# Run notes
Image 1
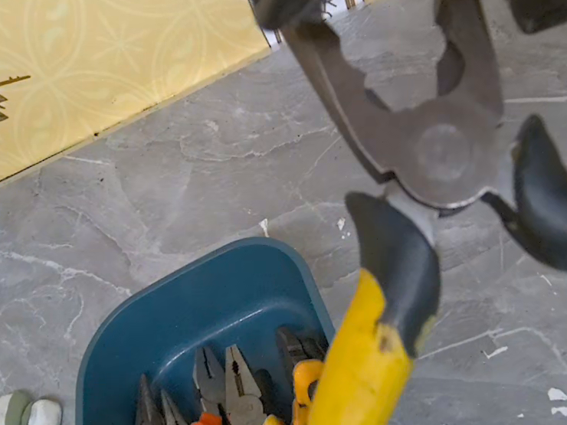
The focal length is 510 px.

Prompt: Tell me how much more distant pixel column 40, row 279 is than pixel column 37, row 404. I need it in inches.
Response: approx. 4.1 inches

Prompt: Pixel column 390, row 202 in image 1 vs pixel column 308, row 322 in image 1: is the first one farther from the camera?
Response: no

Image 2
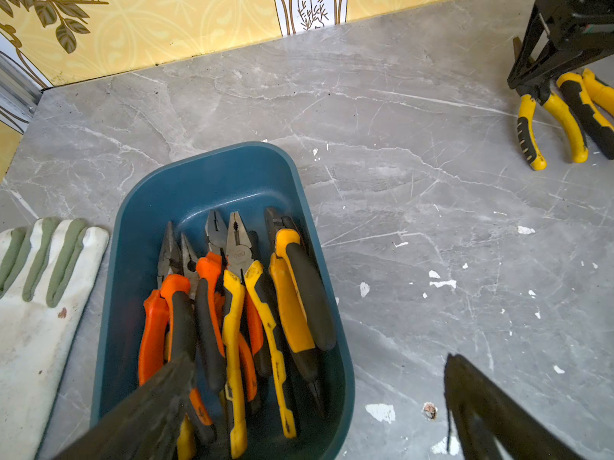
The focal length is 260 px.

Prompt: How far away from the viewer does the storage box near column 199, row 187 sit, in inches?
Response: approx. 10.7 inches

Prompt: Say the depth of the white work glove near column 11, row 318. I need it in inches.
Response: approx. 10.4 inches

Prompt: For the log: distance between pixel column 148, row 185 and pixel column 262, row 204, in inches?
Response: approx. 4.3 inches

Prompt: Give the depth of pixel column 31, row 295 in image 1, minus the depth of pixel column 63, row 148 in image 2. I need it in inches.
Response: 4.7 inches

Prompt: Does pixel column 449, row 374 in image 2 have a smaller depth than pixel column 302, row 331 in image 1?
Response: yes

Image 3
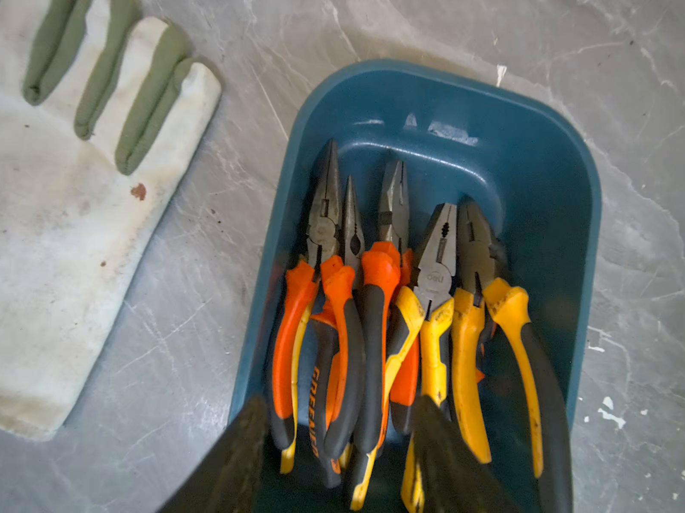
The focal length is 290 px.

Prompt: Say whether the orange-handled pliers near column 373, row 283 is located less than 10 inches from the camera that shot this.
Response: yes

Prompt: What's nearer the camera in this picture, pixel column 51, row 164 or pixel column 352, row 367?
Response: pixel column 352, row 367

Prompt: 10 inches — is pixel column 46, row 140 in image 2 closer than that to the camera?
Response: no

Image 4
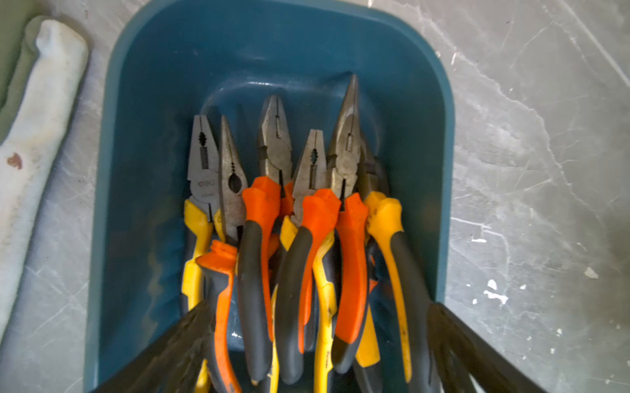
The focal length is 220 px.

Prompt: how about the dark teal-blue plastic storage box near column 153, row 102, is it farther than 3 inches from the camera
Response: yes

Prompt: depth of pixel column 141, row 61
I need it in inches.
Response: approx. 4.0 inches

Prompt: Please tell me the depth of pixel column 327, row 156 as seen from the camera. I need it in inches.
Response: approx. 5.4 inches

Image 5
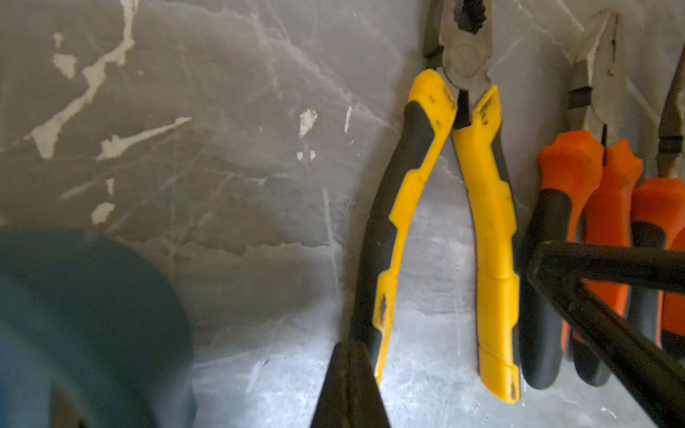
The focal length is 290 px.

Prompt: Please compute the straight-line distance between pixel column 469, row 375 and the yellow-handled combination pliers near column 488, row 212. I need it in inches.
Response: approx. 2.8 inches

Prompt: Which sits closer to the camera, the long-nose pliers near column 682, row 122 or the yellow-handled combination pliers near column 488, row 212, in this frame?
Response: the yellow-handled combination pliers

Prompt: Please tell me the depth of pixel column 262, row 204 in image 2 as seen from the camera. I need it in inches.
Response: approx. 11.4 inches

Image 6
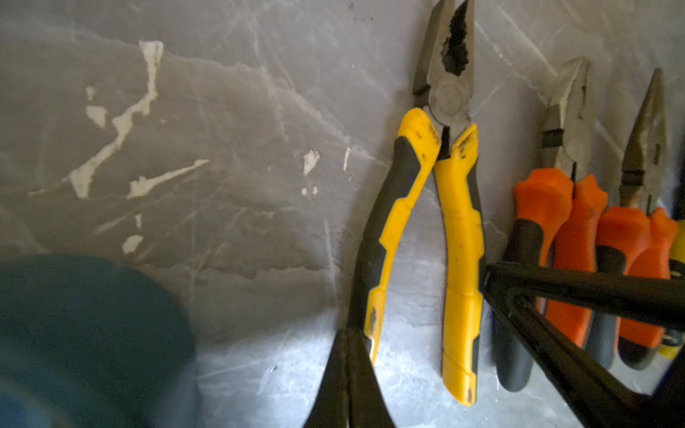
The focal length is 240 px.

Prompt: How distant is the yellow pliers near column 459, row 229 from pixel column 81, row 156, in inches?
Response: approx. 5.9 inches

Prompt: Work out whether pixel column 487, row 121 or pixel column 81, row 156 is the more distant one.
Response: pixel column 487, row 121

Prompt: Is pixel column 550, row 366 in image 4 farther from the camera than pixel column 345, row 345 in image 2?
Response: yes

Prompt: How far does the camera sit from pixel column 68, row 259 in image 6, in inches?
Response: approx. 3.3 inches

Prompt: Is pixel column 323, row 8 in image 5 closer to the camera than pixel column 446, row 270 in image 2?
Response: yes

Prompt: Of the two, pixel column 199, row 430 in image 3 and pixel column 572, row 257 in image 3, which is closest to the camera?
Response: pixel column 572, row 257 in image 3

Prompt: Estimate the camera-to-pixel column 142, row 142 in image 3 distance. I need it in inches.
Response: approx. 6.9 inches

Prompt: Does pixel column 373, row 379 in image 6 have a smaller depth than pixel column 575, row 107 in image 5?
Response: yes

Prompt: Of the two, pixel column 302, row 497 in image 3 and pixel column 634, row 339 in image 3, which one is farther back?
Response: pixel column 634, row 339 in image 3

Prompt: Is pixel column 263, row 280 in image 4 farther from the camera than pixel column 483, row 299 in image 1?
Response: no

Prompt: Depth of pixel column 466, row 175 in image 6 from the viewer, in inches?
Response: approx. 4.2 inches

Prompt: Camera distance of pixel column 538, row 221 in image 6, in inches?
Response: approx. 4.7 inches

